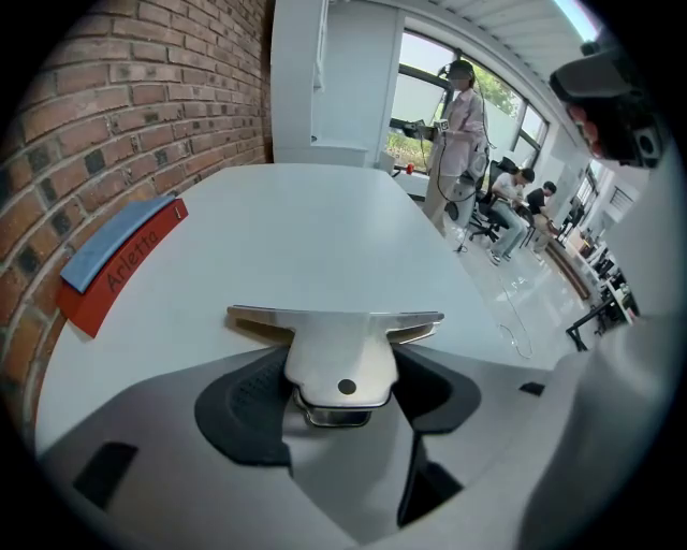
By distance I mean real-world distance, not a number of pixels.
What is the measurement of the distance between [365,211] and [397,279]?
15.5 centimetres

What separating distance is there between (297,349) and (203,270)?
15.5 cm

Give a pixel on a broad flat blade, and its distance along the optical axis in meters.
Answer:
(340,343), 0.080 meters

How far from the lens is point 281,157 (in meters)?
0.848

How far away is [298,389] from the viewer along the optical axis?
0.216ft

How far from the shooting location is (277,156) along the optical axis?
2.752 feet

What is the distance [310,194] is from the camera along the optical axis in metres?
0.301

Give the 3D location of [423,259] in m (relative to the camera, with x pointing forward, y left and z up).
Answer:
(0.192, -0.101, 0.015)

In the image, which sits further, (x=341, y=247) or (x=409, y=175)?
(x=409, y=175)

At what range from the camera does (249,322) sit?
110 mm

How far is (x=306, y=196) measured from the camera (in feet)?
0.968

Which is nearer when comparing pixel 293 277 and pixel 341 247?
pixel 293 277

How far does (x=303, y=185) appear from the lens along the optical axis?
33.8 centimetres

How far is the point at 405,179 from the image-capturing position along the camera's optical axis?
2.059m

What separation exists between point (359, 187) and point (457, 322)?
1.122 feet

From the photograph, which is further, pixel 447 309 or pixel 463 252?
pixel 463 252

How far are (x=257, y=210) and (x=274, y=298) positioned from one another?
0.614 ft

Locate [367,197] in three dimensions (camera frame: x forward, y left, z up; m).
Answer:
(0.316, -0.049, 0.153)
